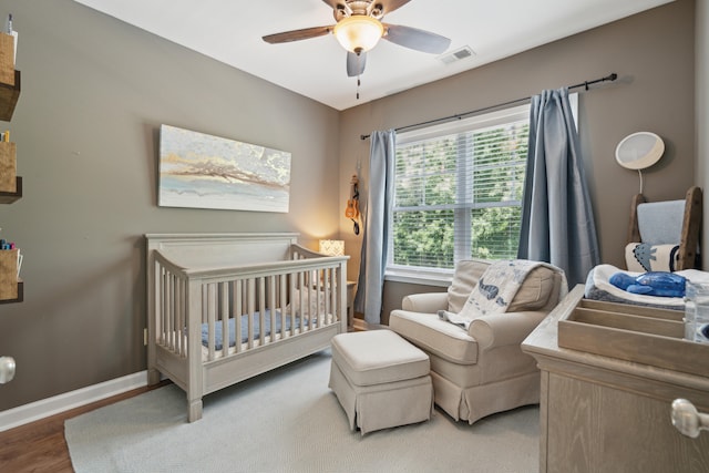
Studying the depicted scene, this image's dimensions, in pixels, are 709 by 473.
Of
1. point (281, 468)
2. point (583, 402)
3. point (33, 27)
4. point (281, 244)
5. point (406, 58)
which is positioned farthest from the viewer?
point (281, 244)

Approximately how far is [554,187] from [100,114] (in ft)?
10.3

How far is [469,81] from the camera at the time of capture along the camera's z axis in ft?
9.54

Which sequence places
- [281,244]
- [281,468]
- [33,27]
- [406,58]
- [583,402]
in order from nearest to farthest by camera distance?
[583,402] < [281,468] < [33,27] < [406,58] < [281,244]

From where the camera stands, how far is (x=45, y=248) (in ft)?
6.36

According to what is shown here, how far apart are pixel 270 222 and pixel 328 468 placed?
85.5 inches

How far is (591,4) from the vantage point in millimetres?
2066

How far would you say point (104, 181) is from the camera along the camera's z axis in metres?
2.16

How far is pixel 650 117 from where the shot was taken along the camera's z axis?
208 cm

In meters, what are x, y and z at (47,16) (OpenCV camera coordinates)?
(-1.83, -1.31, 1.93)

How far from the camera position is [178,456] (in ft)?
5.14

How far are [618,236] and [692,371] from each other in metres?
1.97

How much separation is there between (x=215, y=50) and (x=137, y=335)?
7.35 ft

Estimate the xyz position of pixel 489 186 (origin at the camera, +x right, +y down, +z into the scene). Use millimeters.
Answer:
(1190, -441, 2861)

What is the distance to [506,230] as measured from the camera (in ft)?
9.10

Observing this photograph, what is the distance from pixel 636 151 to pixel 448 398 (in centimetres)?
196

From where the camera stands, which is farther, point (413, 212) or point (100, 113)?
point (413, 212)

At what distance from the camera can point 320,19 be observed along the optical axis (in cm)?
220

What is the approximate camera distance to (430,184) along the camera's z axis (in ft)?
10.6

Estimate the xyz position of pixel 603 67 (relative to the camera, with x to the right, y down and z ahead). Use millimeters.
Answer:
(1732, -1180, 2254)

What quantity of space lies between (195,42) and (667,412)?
125 inches

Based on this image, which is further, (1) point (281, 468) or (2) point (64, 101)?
(2) point (64, 101)
